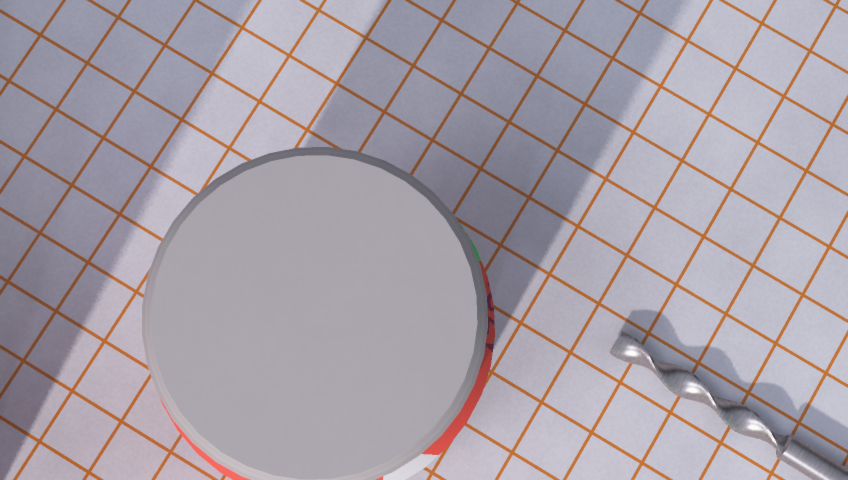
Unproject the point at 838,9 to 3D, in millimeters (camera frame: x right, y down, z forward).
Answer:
(110, -61, 341)

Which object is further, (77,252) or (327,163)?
(77,252)

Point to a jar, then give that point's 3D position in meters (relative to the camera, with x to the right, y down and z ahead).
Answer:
(318, 320), at (-0.018, 0.014, 0.222)

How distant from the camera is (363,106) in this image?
0.333m

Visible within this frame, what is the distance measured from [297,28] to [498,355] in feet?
0.329

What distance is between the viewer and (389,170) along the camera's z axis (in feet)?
0.745

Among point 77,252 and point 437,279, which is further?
point 77,252

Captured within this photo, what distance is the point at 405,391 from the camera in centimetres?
22.0

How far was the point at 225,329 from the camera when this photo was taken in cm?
22.1

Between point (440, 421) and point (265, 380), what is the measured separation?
0.031 metres

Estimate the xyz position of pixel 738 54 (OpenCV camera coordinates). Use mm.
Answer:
(83, -49, 338)

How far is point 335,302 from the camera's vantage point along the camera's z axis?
0.222 m

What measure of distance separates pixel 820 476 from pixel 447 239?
14.2 cm

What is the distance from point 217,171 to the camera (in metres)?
0.330

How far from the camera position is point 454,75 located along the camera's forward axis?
1.100 feet

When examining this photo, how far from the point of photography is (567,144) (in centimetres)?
33.3

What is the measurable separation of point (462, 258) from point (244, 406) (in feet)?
0.149
